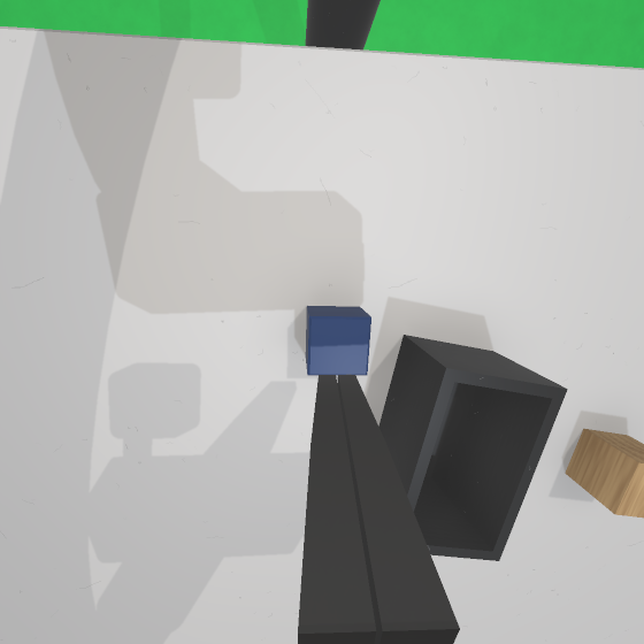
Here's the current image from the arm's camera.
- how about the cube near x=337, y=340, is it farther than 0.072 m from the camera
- yes
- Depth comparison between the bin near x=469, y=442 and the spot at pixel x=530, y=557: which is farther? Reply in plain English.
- Comparing how far the bin near x=469, y=442 and the spot at pixel x=530, y=557 are from the camera, the farther is the spot at pixel x=530, y=557.
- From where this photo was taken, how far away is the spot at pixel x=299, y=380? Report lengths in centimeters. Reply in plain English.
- In camera coordinates, the spot at pixel x=299, y=380 has a depth of 19.5 cm.
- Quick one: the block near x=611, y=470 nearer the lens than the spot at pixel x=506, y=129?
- no
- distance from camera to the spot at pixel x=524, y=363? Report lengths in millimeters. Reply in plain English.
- The camera is separated from the spot at pixel x=524, y=363 by 206 mm.
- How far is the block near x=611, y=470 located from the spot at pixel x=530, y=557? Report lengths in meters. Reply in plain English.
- Taking depth into account, the block near x=611, y=470 and the spot at pixel x=530, y=557 are 0.102 m apart.
